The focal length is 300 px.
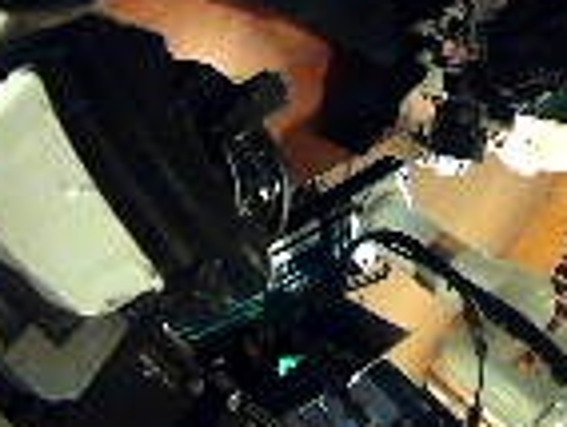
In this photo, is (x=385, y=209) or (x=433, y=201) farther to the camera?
(x=433, y=201)

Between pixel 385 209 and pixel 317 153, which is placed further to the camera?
pixel 385 209

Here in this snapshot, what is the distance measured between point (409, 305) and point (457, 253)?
9.046 feet

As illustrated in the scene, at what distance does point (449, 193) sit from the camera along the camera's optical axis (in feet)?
7.153

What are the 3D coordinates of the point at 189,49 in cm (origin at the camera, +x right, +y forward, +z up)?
(-7.5, 20.5, 12.4)

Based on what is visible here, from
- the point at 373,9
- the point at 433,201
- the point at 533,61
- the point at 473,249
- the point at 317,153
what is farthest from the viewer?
the point at 433,201

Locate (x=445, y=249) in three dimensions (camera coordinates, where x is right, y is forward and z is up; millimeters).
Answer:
(235, 433, -65)

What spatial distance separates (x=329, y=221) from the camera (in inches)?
19.17

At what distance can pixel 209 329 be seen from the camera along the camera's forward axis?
49.0 cm

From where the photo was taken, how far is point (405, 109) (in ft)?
1.201

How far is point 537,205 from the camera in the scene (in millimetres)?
4175

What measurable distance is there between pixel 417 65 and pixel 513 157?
3.100 feet

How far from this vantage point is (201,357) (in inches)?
20.66

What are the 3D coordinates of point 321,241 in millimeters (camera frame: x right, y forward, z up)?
(61, 505, -47)

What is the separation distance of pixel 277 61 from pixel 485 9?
0.645 feet

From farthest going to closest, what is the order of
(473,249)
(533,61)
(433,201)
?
(433,201) > (473,249) > (533,61)

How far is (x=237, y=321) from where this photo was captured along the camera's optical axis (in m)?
0.513

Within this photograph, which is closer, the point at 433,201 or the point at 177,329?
the point at 177,329

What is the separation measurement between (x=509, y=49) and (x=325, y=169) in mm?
227

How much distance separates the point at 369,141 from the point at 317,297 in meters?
0.337

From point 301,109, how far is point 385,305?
2587 mm

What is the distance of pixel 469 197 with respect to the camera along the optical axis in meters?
2.424

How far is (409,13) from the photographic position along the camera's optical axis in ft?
0.905
